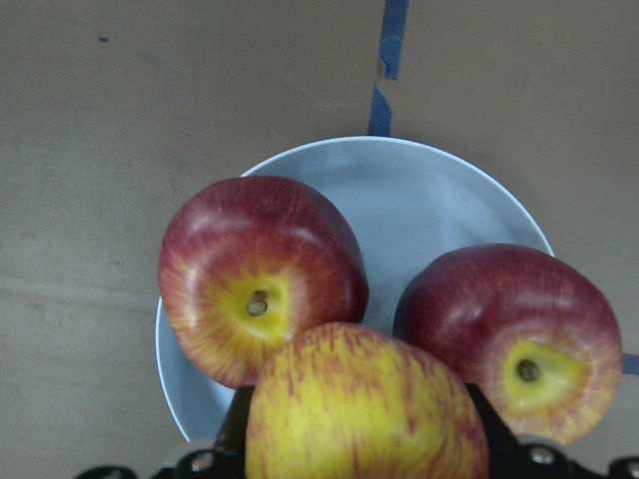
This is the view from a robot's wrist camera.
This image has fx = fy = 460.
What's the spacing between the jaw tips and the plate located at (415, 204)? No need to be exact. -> 9 centimeters
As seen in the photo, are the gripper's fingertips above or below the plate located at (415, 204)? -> below
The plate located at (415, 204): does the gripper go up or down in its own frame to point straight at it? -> up
